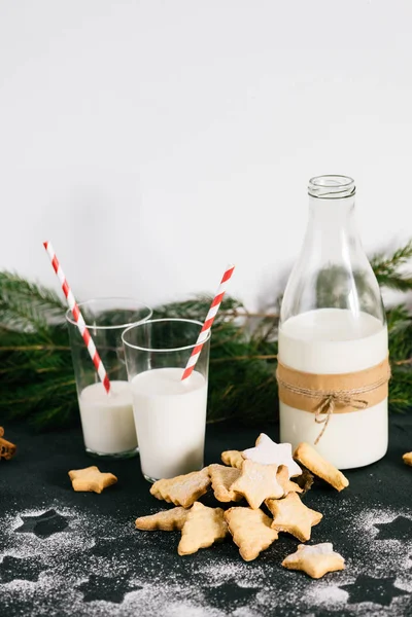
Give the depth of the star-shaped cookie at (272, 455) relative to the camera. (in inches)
44.2 inches

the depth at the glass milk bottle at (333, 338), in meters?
1.159 meters

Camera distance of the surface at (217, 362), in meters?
1.343 meters

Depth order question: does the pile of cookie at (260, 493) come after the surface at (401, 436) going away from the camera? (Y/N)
N

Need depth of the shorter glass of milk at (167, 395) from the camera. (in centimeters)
115.1 centimeters

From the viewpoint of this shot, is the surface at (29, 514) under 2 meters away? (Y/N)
Y

